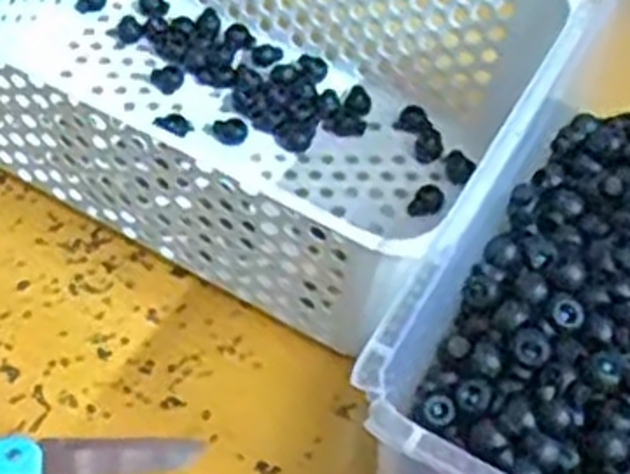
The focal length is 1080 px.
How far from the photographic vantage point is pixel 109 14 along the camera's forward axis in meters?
0.652

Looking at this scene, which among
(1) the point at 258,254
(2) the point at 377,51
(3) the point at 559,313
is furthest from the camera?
(2) the point at 377,51

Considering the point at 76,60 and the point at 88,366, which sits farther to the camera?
the point at 76,60

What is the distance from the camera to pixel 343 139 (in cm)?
60.9

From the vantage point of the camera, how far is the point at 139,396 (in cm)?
50.2

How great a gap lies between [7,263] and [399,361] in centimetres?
21.5

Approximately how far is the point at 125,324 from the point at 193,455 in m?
0.076

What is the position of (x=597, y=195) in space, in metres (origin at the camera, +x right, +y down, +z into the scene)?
(0.124, -0.019, 0.486)

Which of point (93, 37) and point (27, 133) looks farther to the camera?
point (93, 37)

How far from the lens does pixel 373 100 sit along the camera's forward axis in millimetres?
626

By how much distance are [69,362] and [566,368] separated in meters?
0.227

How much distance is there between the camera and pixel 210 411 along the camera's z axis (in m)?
0.501

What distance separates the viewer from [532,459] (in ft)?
1.350

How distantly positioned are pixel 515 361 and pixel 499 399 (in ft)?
0.060

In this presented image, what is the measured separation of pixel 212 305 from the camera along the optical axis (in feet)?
1.765

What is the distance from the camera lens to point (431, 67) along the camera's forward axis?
609mm

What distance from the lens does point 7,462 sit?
46.9cm

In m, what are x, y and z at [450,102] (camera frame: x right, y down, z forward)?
(0.077, -0.077, 0.617)

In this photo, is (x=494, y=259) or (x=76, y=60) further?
(x=76, y=60)

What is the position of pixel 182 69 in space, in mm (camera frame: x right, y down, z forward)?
(-77, -98, 623)

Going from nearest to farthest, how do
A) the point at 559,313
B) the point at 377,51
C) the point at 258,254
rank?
the point at 559,313, the point at 258,254, the point at 377,51

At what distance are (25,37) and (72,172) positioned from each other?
5.18 inches

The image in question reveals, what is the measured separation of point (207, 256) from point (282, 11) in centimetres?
18.9
